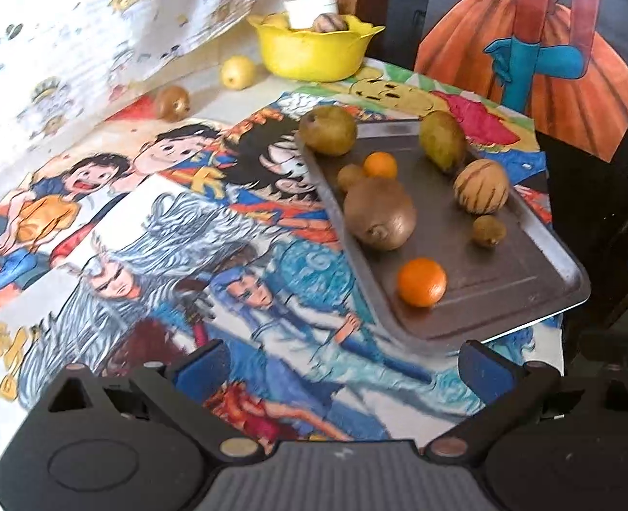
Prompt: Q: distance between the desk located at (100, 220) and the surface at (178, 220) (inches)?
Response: Somewhere around 3.1 inches.

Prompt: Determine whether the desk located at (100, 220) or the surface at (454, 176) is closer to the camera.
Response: Looks like the desk located at (100, 220).

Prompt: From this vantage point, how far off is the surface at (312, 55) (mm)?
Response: It's 469 millimetres away.

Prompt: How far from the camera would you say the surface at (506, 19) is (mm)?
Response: I'd estimate 608 millimetres.

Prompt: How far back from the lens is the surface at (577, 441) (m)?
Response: It's 0.046 metres away.

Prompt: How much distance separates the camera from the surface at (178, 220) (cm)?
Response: Roughly 27.6 centimetres from the viewpoint.

